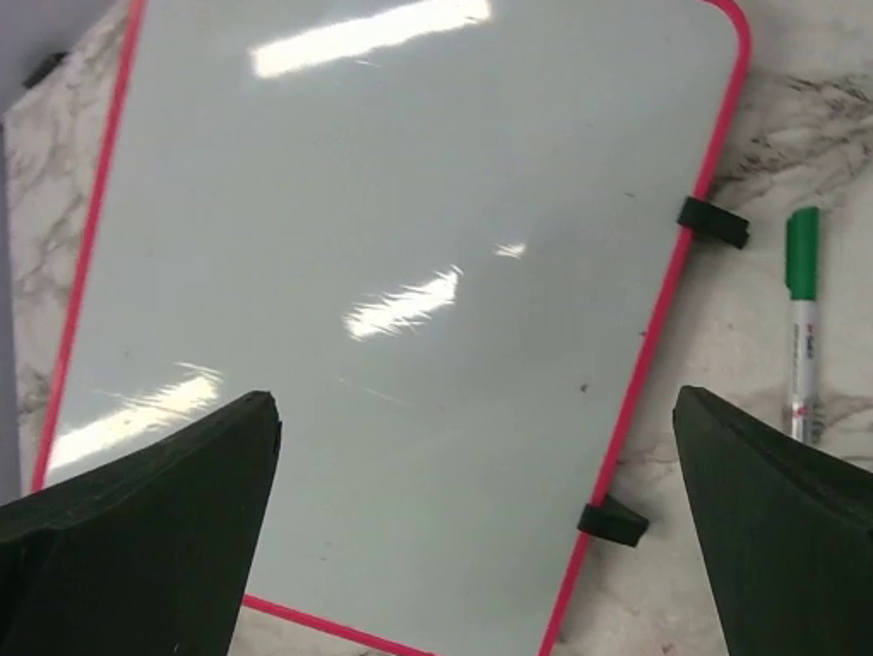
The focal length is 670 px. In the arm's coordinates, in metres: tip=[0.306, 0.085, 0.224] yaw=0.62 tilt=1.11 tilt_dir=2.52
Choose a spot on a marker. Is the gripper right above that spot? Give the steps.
Marker: pixel (803, 235)
Going straight down, the gripper lands at: (732, 403)
Gap right in the image ≈ 0.039 m
Gap up in the image ≈ 0.074 m
Image right, in the arm's axes = (cos(yaw), sin(yaw)) = (cos(0.62), sin(0.62)) = (0.814, 0.581)
Image up, in the arm's axes = (-sin(yaw), cos(yaw)) = (-0.581, 0.814)
Move = gap right × image right + gap up × image up = 0.039 × (0.814, 0.581) + 0.074 × (-0.581, 0.814) = (-0.011, 0.083) m
Target = tip + move = (0.306, 0.085) + (-0.011, 0.083) = (0.295, 0.168) m
Distance to move = √((-0.011)² + 0.083²) = 0.084 m
Lined up (within 0.02 m)? 0.084 ≥ 0.02, so no
